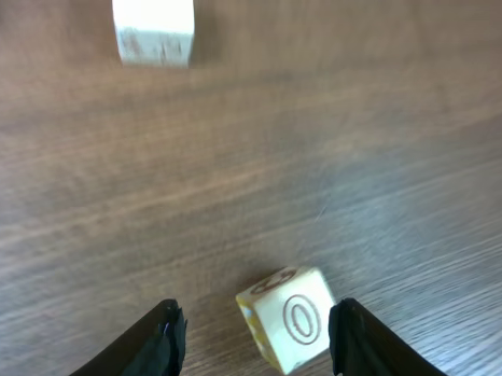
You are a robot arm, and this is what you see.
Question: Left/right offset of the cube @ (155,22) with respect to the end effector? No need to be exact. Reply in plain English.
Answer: Should be 0.04 metres to the left.

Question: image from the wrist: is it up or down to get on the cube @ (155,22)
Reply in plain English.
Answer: Go up.

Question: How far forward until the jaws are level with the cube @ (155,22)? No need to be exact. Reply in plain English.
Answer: That'd be 0.08 metres.

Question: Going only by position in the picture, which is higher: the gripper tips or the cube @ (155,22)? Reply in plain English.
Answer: The cube @ (155,22) is higher in the picture.

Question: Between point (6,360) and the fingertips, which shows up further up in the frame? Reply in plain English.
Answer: In the frame, the fingertips appear further up.

